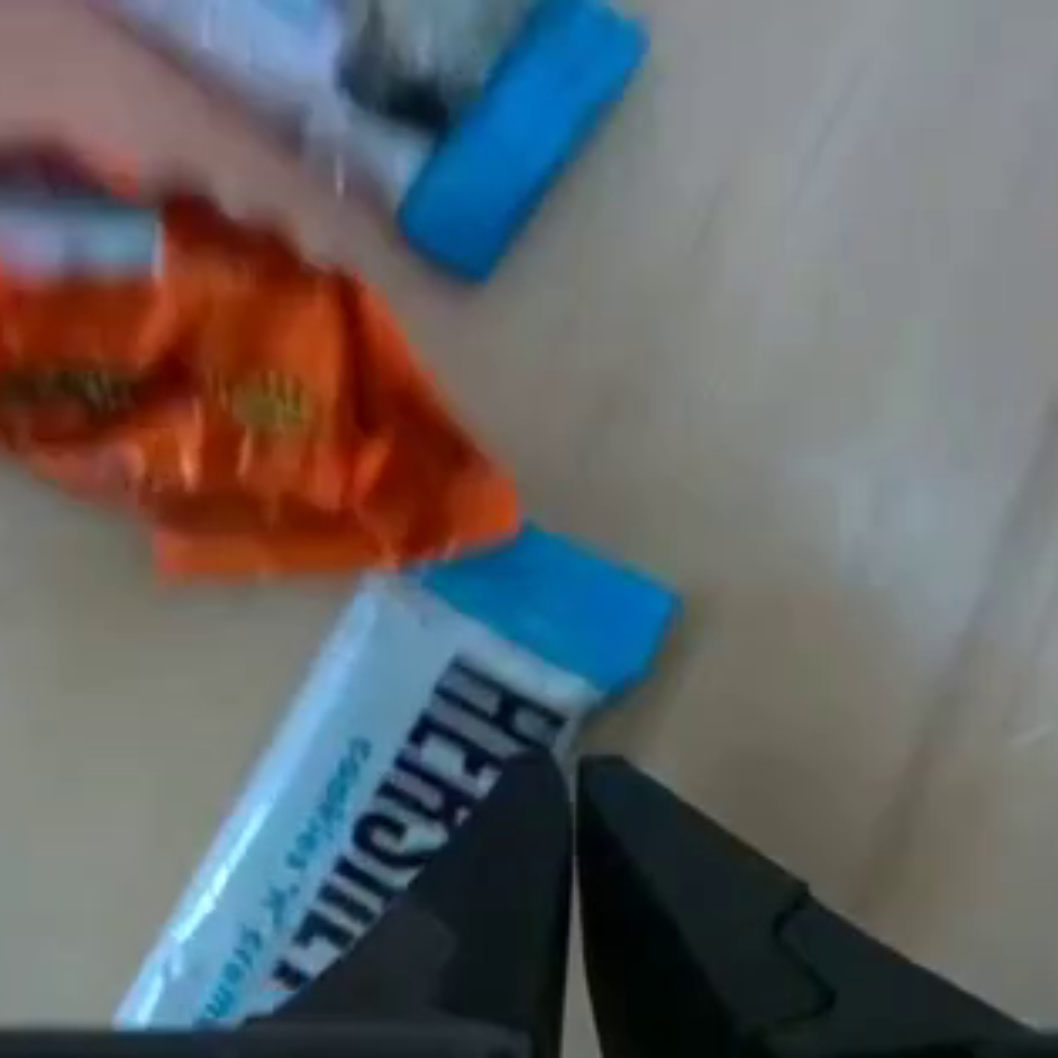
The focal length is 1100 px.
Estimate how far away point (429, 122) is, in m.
0.117
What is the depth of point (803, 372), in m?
0.119
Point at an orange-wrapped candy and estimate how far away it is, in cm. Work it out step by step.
Location: (106, 331)
Endpoints: (102, 495), (244, 223)
Span in the image = √((244 − 102)² + (495 − 223)²) = 307 px
Real span ≈ 3.0 cm
Distance = focal length × real span ÷ span in the image = 1100 × 3.0 ÷ 307 = 10.7 cm
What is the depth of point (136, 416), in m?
0.104
